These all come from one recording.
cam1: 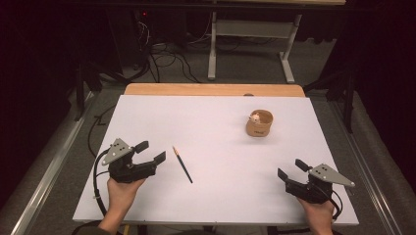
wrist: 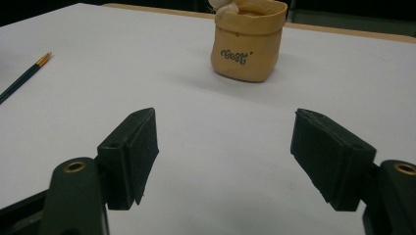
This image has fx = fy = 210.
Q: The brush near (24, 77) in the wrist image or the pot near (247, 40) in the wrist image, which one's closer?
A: the pot
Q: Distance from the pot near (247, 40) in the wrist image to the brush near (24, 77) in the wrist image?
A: 29.8 cm
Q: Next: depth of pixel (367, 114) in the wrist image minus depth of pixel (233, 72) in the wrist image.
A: -4.5 cm
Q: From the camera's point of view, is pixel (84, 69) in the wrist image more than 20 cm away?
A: yep
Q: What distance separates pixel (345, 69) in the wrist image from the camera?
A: 27.3 cm
